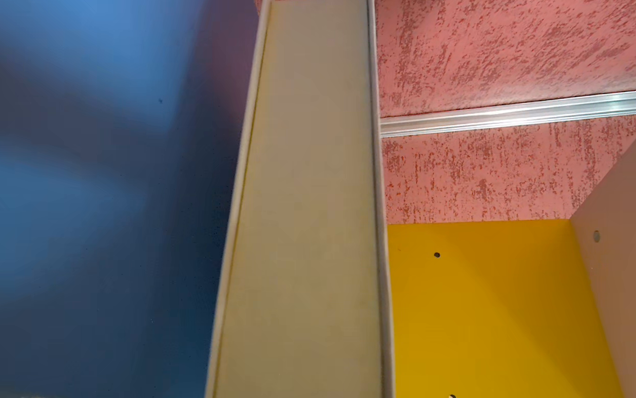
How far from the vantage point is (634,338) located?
0.273 m

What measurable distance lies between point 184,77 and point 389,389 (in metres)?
0.108

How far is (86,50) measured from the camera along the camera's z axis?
0.078 metres

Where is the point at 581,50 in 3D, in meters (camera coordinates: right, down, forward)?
(0.385, -0.200, 0.569)

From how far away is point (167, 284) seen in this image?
0.098m

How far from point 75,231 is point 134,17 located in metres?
0.059

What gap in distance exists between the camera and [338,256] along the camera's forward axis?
86 mm

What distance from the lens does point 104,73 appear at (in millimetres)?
83

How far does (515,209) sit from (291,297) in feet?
2.654

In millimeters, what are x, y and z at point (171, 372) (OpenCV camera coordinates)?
(-45, 49, 97)

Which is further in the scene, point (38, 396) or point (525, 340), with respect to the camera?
point (525, 340)

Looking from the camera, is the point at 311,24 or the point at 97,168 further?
the point at 311,24

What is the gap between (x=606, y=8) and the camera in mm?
471

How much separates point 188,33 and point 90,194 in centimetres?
7.2

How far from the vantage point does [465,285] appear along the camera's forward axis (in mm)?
347

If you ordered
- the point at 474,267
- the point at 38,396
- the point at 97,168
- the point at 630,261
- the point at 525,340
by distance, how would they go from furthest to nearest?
the point at 474,267, the point at 525,340, the point at 630,261, the point at 97,168, the point at 38,396

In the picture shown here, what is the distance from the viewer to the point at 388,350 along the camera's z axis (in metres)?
0.073

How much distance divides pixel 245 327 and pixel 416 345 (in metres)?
0.286

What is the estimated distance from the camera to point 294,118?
0.110 meters

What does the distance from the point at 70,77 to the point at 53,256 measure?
36 mm

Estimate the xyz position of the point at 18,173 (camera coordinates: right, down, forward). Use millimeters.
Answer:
(-54, -4, 59)

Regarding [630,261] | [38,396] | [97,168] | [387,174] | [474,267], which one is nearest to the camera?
[38,396]
